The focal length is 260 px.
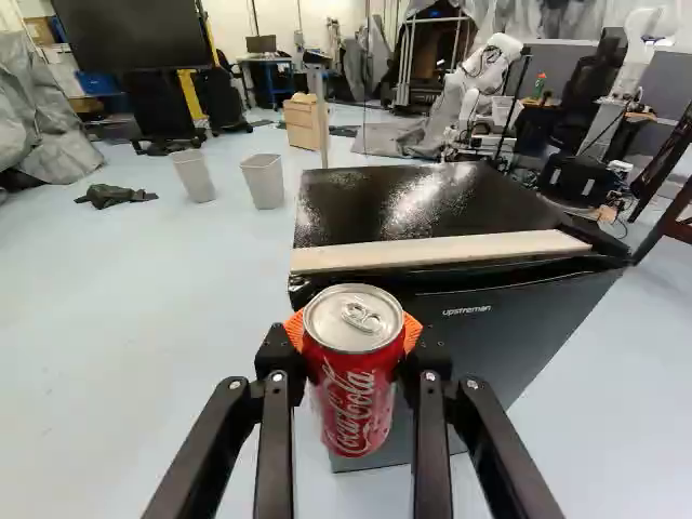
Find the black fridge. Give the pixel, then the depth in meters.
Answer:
(519, 335), 0.423 meters

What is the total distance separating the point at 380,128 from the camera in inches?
165.02

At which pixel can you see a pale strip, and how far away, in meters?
(433, 251), 0.365 meters

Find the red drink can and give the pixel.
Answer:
(351, 400)

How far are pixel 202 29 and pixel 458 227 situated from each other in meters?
3.729

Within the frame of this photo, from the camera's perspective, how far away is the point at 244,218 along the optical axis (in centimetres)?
208.5

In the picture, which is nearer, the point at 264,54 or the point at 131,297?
the point at 131,297

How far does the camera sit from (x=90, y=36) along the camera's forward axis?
2533mm

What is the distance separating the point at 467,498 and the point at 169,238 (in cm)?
222.6

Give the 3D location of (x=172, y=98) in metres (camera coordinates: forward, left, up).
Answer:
(3.196, 2.323, 2.159)

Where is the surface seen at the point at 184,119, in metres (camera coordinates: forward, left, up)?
(3.404, 2.302, 2.013)

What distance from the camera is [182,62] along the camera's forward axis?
107.79 inches

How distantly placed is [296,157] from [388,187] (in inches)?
124.51

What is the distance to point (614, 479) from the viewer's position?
0.779 metres

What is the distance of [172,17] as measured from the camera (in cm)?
252.3

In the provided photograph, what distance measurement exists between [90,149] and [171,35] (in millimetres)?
1664

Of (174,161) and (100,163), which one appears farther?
(100,163)

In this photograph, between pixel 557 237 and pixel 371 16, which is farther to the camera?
pixel 371 16

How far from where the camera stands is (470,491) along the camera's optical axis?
773 mm

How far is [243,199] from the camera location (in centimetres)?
237.1
